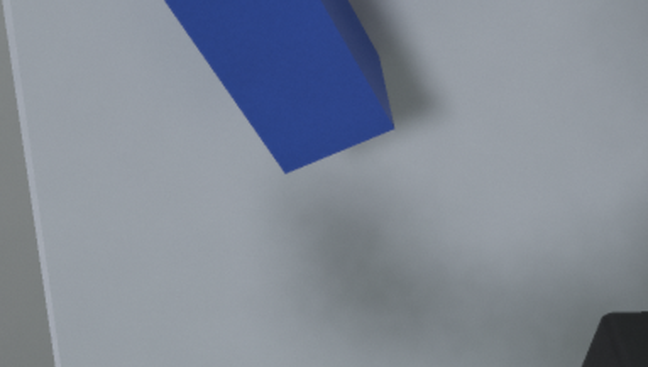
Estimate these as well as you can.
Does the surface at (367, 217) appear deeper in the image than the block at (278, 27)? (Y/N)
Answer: Y
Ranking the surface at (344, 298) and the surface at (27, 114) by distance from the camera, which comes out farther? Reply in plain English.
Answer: Measured from the camera, the farther of the surface at (344, 298) and the surface at (27, 114) is the surface at (344, 298).
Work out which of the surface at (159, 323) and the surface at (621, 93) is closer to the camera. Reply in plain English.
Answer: When the surface at (159, 323) and the surface at (621, 93) are compared by distance to the camera, the closer is the surface at (621, 93).
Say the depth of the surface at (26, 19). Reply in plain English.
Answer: The distance from the camera to the surface at (26, 19) is 17.4 centimeters.
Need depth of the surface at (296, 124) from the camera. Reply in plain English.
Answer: The distance between the camera and the surface at (296, 124) comes out to 16.6 centimeters.
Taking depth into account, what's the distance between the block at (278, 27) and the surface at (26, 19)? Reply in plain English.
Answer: The actual distance between the block at (278, 27) and the surface at (26, 19) is close to 5.4 centimeters.
